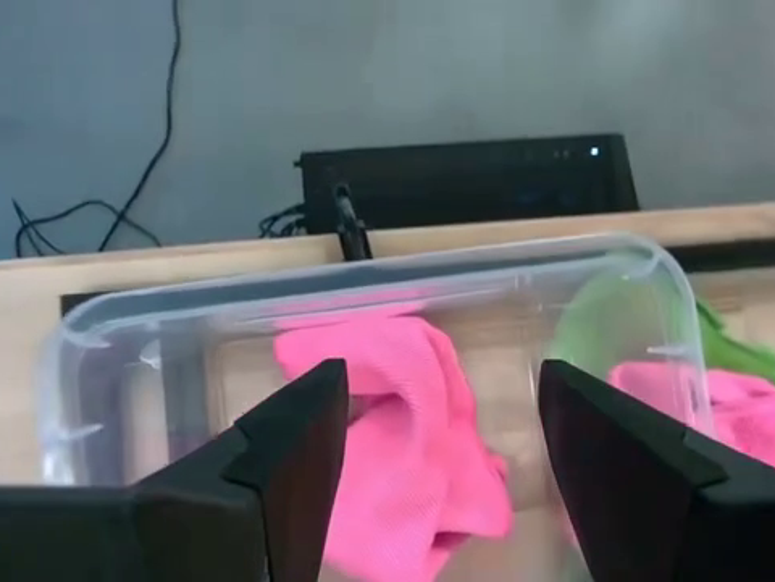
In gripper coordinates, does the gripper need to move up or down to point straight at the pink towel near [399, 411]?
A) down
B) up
A) down
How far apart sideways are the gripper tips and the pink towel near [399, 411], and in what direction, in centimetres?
1.2 cm left.
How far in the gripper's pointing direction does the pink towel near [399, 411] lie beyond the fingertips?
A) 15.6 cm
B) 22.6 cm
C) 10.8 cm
A) 15.6 cm
